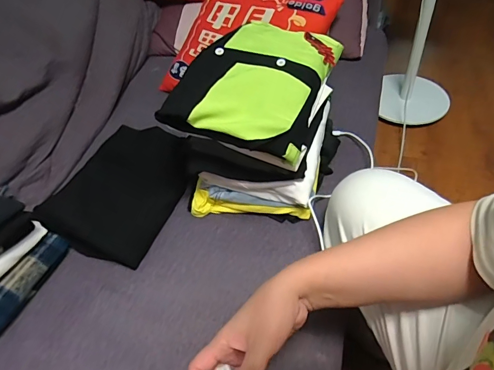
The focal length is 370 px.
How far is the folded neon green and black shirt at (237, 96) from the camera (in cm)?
63.0
